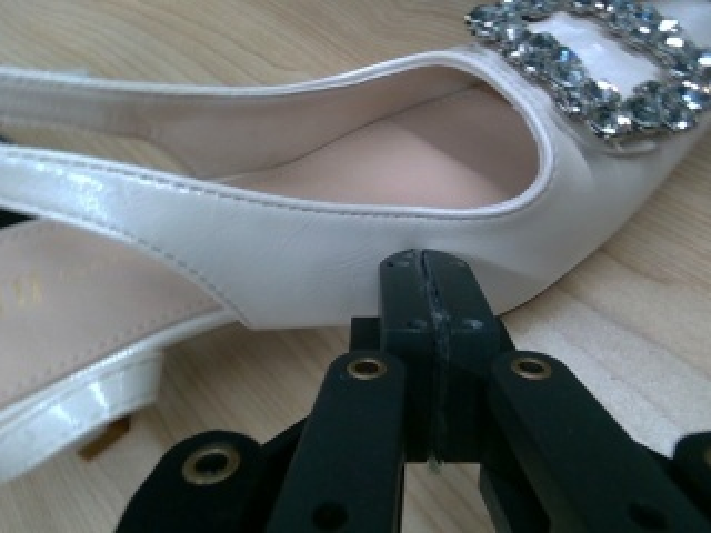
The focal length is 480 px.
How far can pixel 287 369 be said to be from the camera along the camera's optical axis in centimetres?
13.9

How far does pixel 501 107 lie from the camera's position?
0.507ft

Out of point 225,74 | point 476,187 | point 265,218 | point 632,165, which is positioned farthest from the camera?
point 225,74

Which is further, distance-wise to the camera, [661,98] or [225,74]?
[225,74]

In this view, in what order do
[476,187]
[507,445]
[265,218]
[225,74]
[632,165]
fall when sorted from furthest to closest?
1. [225,74]
2. [476,187]
3. [632,165]
4. [265,218]
5. [507,445]

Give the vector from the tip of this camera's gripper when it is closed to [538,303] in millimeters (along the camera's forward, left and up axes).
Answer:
(3, -30, -2)

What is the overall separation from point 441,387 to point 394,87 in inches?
4.37

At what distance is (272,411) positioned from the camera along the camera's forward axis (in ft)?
0.442

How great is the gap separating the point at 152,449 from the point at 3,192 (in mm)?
85

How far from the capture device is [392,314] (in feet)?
0.257

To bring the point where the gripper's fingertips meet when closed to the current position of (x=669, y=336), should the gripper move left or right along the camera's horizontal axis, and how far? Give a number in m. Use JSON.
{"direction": "right", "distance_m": 0.060}

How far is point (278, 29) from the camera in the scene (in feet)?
0.707

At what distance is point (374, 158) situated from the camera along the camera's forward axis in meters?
0.163

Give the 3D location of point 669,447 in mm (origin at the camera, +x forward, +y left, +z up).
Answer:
(101, -68, -39)

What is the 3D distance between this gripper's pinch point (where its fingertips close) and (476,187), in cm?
4.5

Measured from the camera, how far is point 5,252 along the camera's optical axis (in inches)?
4.11

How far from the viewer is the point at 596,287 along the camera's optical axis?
0.399 feet

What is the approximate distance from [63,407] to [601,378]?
0.114 meters

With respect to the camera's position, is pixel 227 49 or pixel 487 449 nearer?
pixel 487 449

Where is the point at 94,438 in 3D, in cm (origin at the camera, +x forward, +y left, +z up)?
(14.9, 7.8, -5.2)

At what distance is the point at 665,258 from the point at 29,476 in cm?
19.2

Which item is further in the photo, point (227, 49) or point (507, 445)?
point (227, 49)

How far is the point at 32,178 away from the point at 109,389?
41mm

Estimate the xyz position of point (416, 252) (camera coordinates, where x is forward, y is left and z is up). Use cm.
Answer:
(9.5, -1.2, 0.3)

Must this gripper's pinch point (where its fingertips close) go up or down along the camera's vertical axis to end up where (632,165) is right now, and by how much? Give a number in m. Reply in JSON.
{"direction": "up", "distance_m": 0.030}

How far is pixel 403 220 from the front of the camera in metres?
0.092

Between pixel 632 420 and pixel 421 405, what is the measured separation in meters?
0.061
